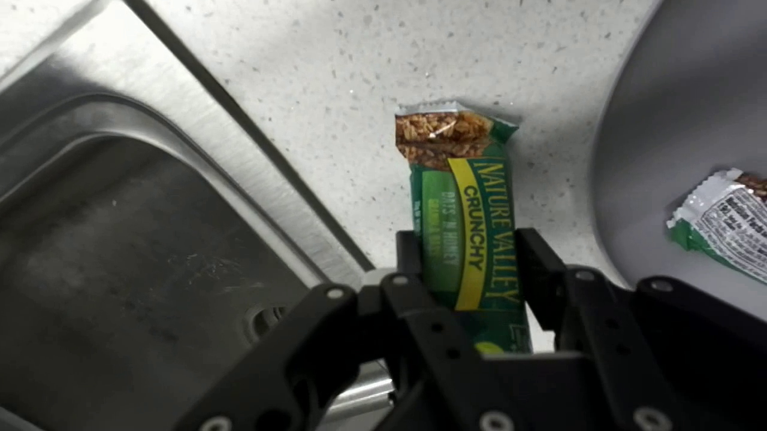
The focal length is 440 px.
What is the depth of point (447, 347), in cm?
8.9
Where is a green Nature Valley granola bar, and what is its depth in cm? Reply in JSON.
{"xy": [464, 201], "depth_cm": 16.6}
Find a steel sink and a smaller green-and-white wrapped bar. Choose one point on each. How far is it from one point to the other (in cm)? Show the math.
Steel sink: at (162, 78), depth ≈ 20.5 cm
Smaller green-and-white wrapped bar: at (734, 224), depth ≈ 20.6 cm
Difference across the image ≈ 27.7 cm
Depth difference = 20.6 - 20.5 = 0.1 cm
Straight-line distance = sqrt(difference across the image^2 + depth difference^2) = sqrt(27.7^2 + 0.1^2) = 27.7 cm
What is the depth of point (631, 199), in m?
0.21
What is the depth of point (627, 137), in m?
0.20
